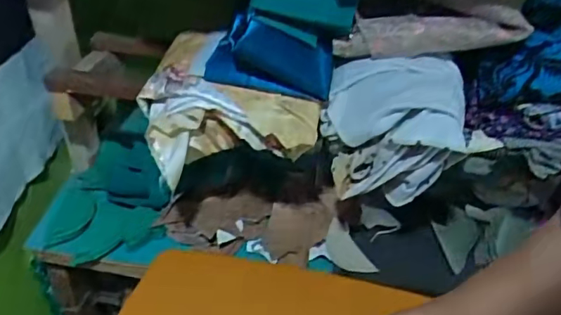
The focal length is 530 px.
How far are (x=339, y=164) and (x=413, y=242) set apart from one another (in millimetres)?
283

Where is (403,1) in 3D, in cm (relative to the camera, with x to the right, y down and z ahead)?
(15.5, -19.6, 67.3)

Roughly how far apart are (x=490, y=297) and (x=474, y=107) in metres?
0.422

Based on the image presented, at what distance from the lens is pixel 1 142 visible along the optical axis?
2.836ft

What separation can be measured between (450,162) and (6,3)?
2.277 ft

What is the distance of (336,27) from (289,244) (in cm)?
40.1

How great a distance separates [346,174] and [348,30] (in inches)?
7.65

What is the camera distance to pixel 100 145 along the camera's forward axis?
1.045 meters

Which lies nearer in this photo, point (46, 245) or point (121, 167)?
point (46, 245)

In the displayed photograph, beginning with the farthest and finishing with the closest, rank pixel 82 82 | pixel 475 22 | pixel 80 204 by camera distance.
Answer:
pixel 80 204
pixel 82 82
pixel 475 22

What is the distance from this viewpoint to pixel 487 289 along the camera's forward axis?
1.247 feet

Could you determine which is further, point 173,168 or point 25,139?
point 25,139

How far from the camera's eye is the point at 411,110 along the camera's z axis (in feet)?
2.209

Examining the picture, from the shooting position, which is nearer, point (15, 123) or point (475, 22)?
point (475, 22)

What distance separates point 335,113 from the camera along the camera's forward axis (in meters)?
0.719

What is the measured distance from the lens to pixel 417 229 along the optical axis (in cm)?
94.5

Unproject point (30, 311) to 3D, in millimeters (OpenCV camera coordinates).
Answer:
(-493, 304, 1052)

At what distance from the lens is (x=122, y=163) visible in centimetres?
100.7

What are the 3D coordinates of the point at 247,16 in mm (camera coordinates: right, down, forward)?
(-42, -179, 678)

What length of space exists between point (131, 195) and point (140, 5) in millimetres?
430

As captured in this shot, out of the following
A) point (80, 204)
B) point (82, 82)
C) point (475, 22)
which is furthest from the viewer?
point (80, 204)

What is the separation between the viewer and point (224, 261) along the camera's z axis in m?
0.736

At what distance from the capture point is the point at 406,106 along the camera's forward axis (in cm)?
66.7
